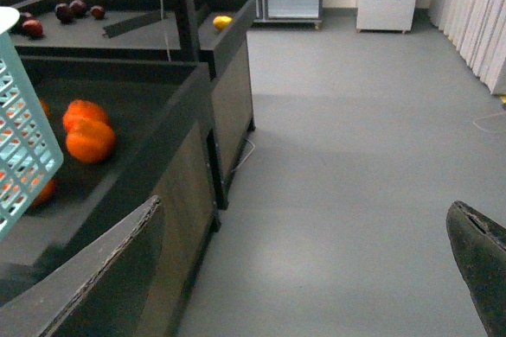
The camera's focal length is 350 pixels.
the basket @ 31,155 distance from fingertips:
40.6 centimetres
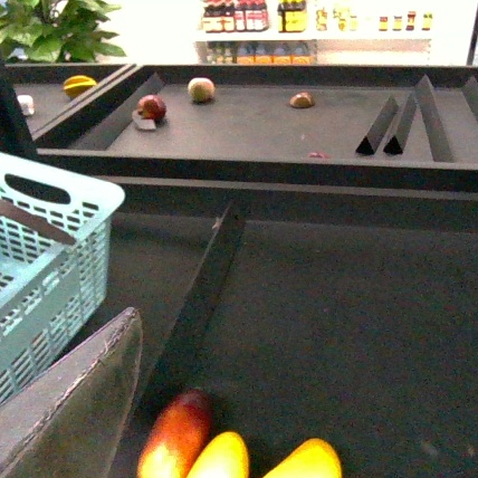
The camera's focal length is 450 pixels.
the red-yellow fruit @ 177,442 distance from fingertips:
41.2 centimetres
